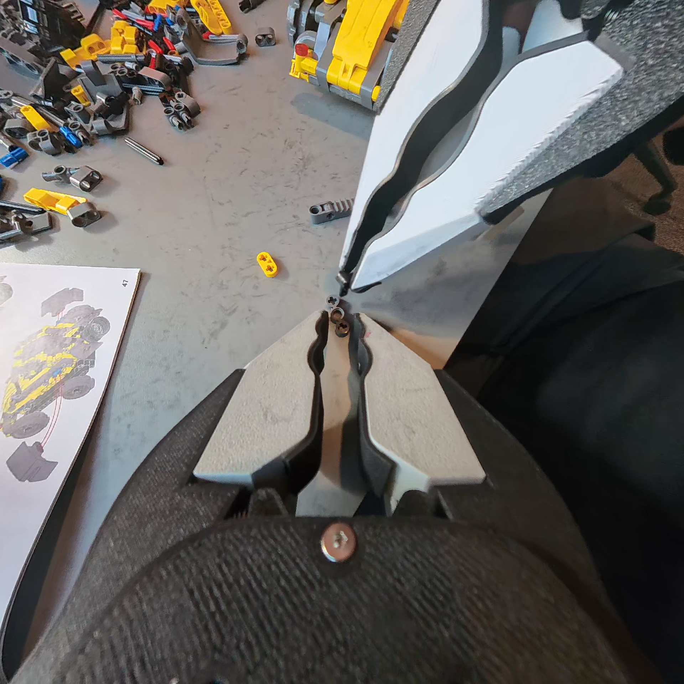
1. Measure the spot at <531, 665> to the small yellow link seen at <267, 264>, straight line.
About 6.5 inches.
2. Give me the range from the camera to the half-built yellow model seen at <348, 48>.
About 6.6 inches.
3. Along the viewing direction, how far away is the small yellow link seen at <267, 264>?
About 6.4 inches.
